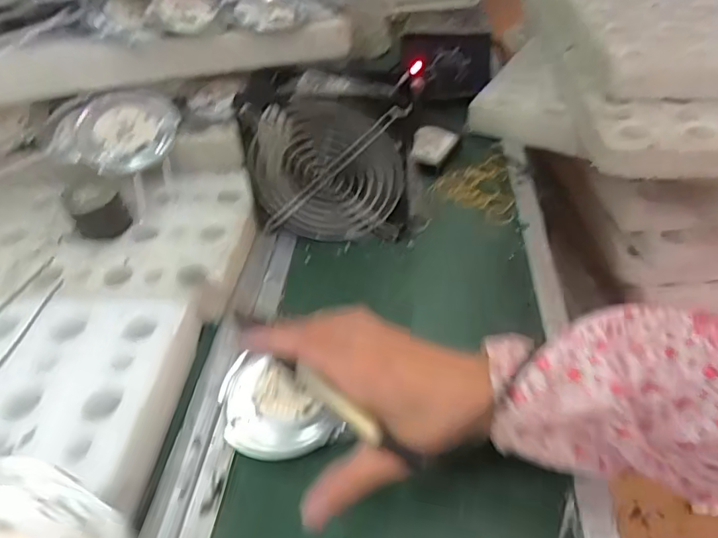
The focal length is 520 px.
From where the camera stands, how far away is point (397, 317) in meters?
0.478

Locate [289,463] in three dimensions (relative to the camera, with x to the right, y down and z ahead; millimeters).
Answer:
(-45, 128, 345)

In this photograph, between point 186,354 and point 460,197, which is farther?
point 460,197

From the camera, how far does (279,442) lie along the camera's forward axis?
1.166 feet

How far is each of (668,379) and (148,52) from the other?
1.805 feet

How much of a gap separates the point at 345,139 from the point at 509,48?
613 mm

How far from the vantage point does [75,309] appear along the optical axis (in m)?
0.440

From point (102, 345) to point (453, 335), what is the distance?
0.944 feet

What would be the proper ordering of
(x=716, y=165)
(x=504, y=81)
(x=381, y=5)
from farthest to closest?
(x=381, y=5)
(x=504, y=81)
(x=716, y=165)

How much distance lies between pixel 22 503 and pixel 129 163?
0.388 m

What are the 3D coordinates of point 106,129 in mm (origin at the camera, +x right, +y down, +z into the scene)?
(-278, -154, 578)

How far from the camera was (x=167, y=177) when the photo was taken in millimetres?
552

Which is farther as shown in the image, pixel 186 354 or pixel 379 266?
pixel 379 266

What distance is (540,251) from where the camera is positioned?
1.564 feet

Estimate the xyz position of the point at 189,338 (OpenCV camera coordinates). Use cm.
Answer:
(-12.9, 5.3, 40.2)

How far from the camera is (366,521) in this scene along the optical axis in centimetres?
31.7

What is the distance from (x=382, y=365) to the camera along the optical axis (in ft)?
0.981

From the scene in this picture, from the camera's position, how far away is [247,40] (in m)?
0.590

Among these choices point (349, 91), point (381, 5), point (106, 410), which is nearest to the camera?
point (106, 410)

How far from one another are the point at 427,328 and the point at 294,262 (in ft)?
0.459

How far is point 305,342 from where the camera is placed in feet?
1.035

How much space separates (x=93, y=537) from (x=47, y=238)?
36.8cm

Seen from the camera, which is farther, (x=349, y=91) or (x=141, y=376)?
(x=349, y=91)
